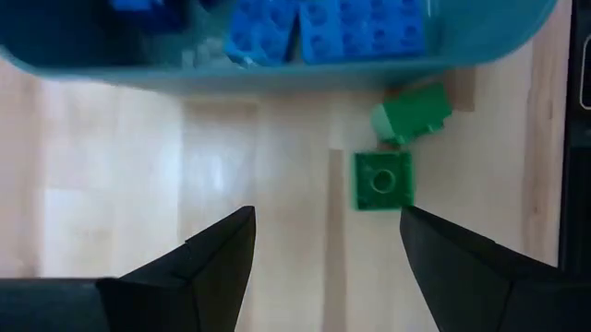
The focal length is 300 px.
width of the green block near (382, 169)?
1) 18 mm
2) 33 mm
3) 105 mm
4) 59 mm
Answer: 2) 33 mm
I want to know how far the blue block near (354, 29) is from the camera.
1) 80 mm
2) 323 mm
3) 161 mm
Answer: 3) 161 mm
